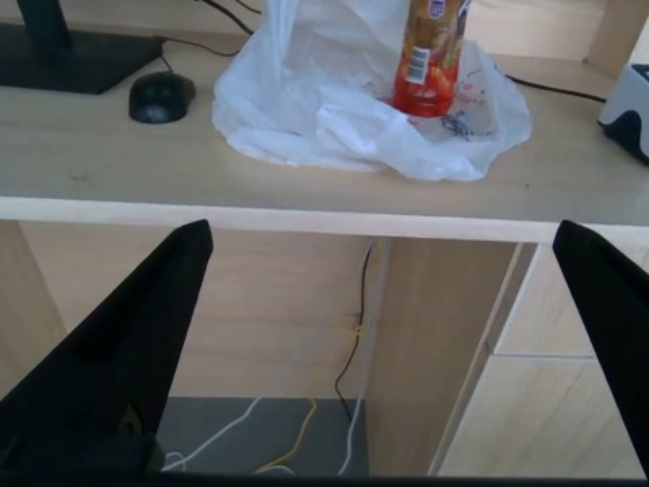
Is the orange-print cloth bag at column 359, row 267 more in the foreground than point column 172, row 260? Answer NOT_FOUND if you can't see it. NOT_FOUND
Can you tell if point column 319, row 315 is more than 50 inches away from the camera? no
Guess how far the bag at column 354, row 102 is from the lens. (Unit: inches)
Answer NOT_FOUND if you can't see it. 11.8 inches
